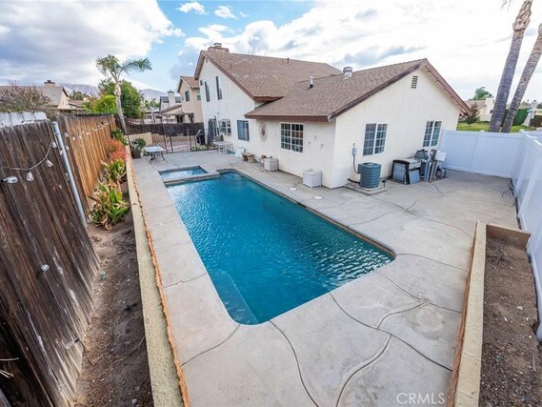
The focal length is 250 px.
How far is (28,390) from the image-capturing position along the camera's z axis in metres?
2.02

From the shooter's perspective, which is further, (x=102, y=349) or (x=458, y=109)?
(x=458, y=109)

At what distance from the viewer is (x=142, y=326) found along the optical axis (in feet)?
11.0

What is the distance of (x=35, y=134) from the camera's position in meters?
3.52

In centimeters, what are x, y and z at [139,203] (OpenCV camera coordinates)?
(-349, 0, 674)

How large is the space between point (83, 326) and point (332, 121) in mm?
8636

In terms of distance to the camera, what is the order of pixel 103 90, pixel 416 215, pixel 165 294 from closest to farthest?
pixel 165 294 → pixel 416 215 → pixel 103 90

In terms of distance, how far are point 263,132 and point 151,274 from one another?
447 inches

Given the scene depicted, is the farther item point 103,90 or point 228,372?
point 103,90

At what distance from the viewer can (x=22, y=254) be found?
94.5 inches

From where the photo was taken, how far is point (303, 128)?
1055 cm

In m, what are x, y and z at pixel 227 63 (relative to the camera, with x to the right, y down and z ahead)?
(-3.09, -9.99, 17.78)

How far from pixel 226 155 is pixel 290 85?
20.8 feet

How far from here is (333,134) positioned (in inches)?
357

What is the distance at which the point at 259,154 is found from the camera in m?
14.7

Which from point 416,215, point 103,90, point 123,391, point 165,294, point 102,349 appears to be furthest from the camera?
point 103,90

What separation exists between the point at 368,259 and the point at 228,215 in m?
4.49

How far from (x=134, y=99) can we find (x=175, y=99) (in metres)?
21.8

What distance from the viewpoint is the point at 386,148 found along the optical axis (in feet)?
35.3

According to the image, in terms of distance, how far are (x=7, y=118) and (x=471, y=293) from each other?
6.37 metres

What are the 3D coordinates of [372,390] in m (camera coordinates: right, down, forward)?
(1.15, 2.10, 2.75)

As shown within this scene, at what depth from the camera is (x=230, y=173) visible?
1303cm

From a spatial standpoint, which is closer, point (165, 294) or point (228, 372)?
point (228, 372)
